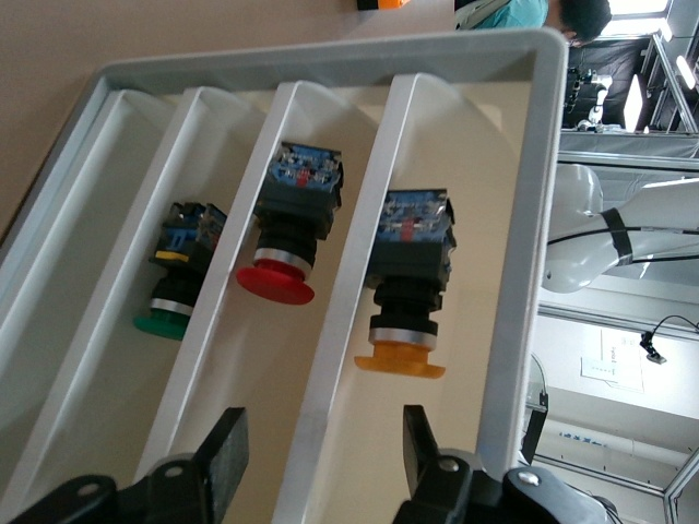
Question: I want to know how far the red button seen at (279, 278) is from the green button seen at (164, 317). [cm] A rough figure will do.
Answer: 8

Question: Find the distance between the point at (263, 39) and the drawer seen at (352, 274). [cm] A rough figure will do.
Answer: 38

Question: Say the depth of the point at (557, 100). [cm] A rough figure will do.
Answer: 17

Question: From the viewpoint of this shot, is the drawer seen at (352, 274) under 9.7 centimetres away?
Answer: no

